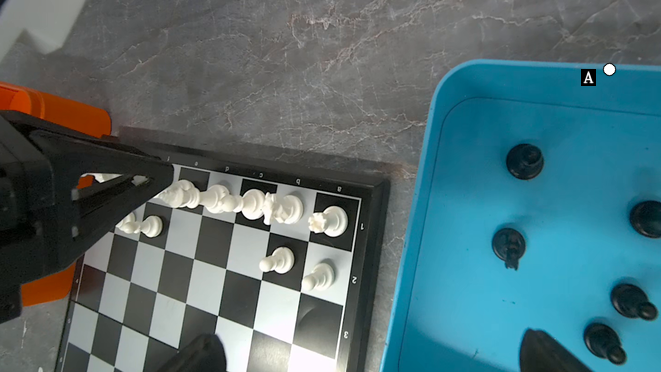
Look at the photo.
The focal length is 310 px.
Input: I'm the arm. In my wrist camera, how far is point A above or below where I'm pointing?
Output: up by 65 mm
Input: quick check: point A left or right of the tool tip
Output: right
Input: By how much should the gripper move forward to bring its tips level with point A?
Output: 68 mm
